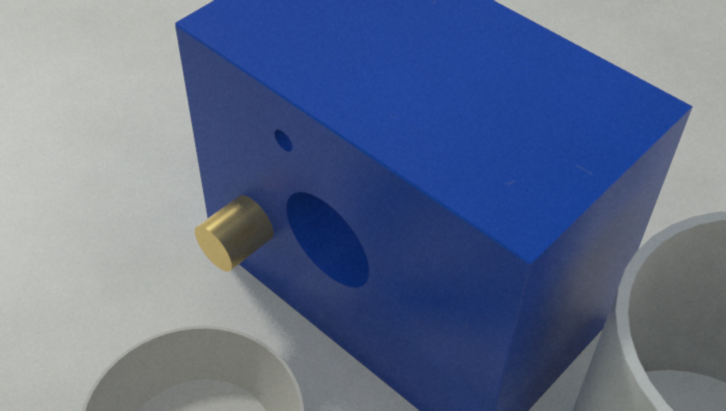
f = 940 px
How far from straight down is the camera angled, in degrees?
~41 degrees

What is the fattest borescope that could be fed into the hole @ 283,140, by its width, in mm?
~7 millimetres

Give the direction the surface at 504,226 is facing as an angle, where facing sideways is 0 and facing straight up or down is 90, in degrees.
~90 degrees

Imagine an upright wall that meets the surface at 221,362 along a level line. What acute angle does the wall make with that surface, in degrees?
~29 degrees

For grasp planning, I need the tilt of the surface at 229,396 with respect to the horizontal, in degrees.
~0 degrees

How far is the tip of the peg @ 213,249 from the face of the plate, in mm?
~18 millimetres

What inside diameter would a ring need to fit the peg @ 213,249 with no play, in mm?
~18 millimetres

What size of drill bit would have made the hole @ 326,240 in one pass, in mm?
~35 millimetres

